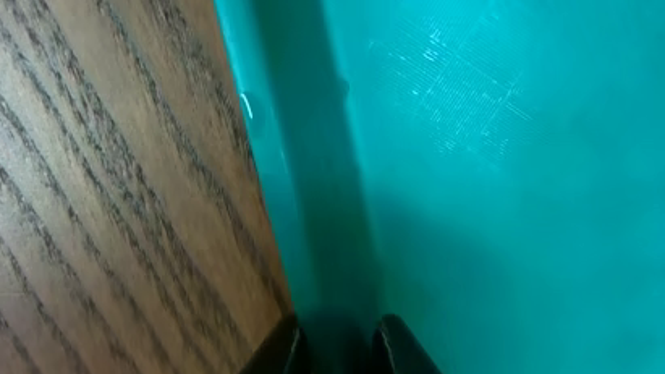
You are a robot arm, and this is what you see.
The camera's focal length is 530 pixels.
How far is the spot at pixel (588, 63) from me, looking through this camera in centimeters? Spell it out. nine centimetres
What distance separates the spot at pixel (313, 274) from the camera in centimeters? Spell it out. nine centimetres
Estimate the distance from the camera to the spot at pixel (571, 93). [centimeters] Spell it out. nine centimetres
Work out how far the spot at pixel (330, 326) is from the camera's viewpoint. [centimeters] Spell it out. ten centimetres
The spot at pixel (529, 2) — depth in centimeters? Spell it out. nine centimetres
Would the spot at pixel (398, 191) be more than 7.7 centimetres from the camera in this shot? yes
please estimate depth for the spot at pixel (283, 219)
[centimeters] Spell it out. nine centimetres
